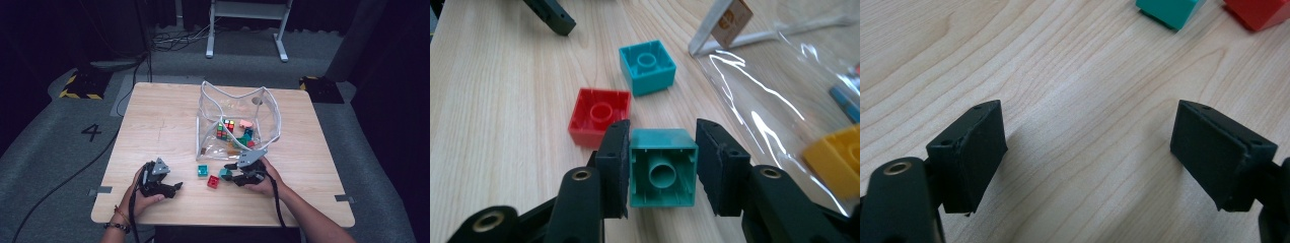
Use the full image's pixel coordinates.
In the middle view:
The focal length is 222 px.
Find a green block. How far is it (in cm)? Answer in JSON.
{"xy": [662, 175], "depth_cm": 8.8}
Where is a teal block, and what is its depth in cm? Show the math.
Pixel: (647, 67)
Edges: (642, 43), (654, 91)
Size in pixels = √((654 - 642)² + (91 - 43)²) = 49 px
Physical size ≈ 3.6 cm
Distance from the camera = focal length × physical size / size in pixels = 222 × 3.6 / 49 = 16.3 cm
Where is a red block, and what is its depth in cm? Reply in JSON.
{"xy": [599, 117], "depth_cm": 13.4}
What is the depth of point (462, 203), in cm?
12.0
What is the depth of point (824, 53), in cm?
19.4
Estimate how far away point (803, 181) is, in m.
0.132
